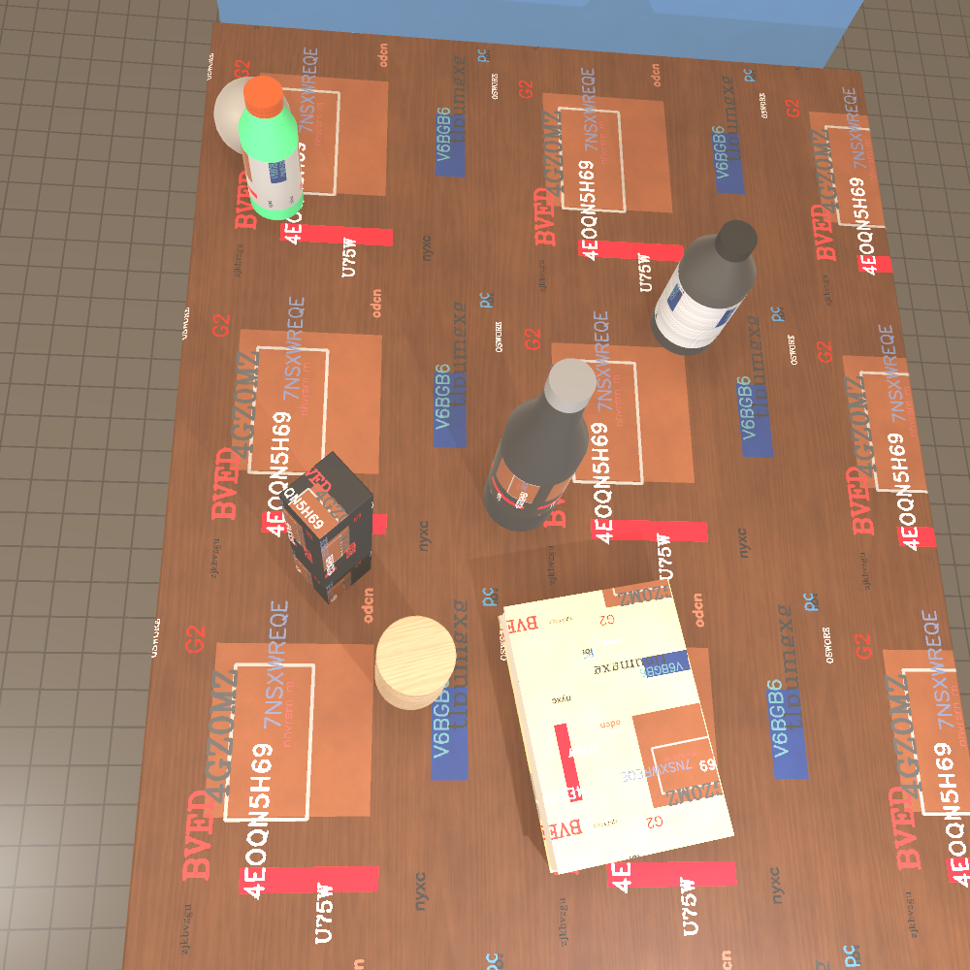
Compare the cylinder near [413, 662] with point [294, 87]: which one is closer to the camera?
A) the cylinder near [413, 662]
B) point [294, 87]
A
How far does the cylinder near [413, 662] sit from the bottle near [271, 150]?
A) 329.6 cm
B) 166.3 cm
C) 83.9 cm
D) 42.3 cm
D
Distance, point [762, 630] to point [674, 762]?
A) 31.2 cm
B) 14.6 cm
B
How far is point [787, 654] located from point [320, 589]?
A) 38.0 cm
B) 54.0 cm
A
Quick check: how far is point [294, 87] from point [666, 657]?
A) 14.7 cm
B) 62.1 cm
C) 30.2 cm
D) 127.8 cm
B
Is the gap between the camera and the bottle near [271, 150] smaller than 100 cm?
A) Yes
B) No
A
